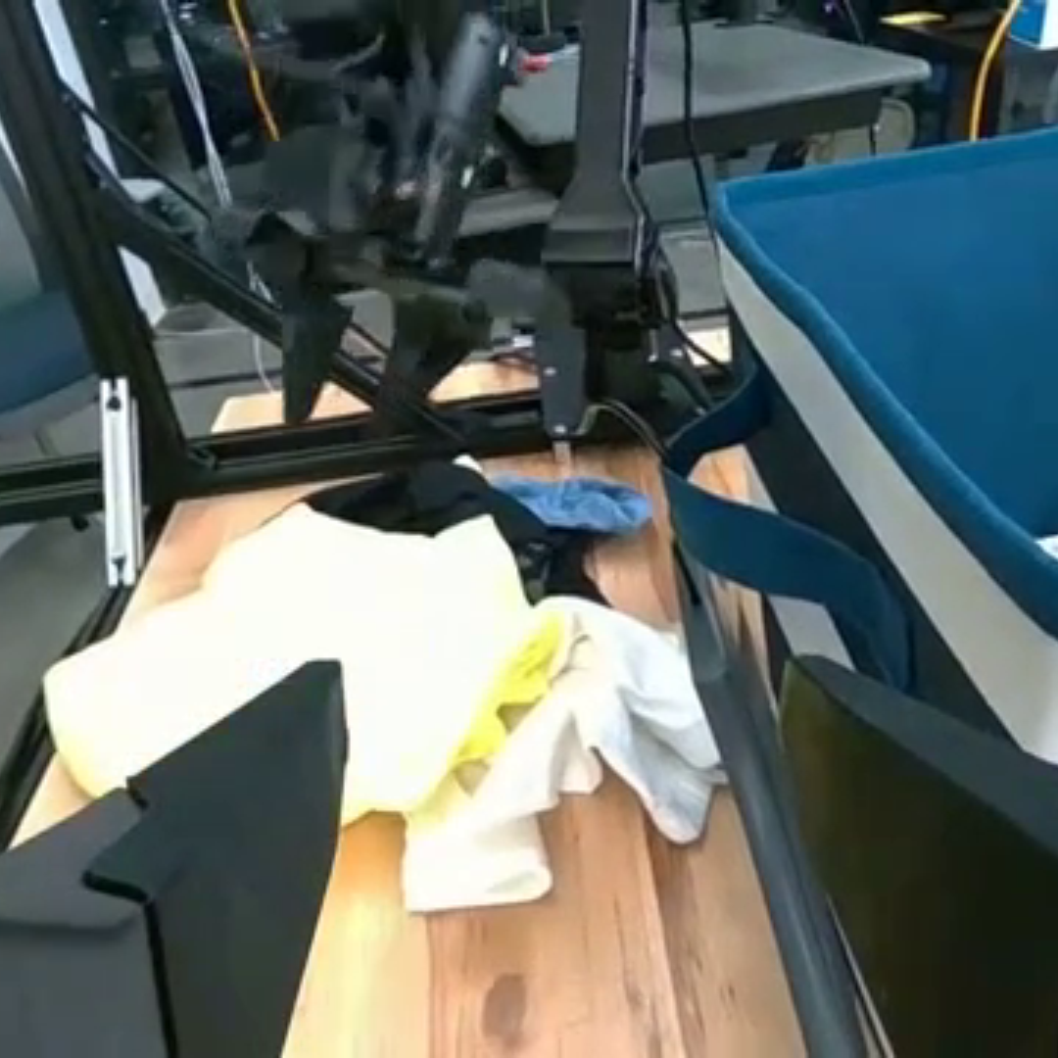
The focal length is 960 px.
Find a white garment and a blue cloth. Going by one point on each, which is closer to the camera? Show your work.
White garment: pixel (618, 715), depth ~ 44.3 cm
Blue cloth: pixel (592, 504), depth ~ 61.4 cm
Depths: 44.3 < 61.4
Closer: white garment
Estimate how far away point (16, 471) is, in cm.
86.0
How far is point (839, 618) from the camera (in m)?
0.242
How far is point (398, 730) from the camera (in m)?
0.457
